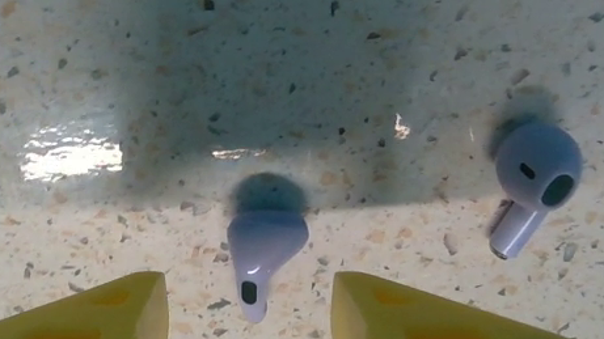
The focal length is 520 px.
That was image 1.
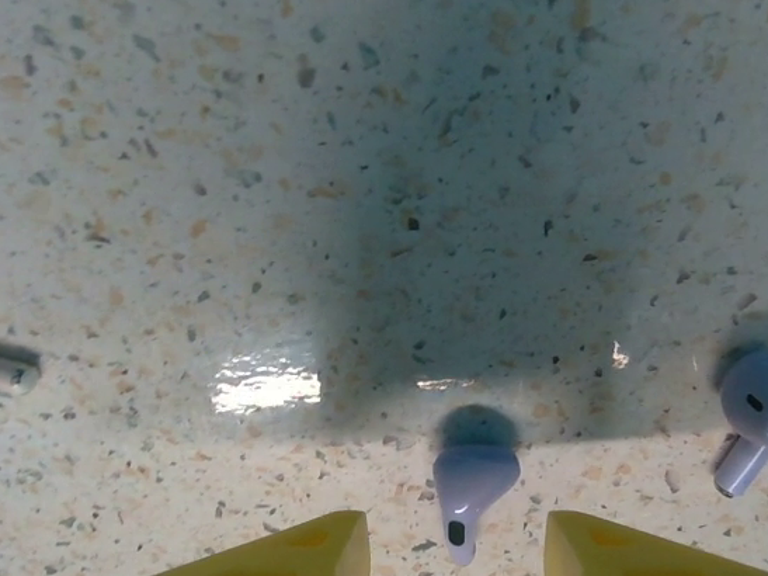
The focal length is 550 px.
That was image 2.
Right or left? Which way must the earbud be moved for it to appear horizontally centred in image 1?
left
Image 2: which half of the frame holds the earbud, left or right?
right
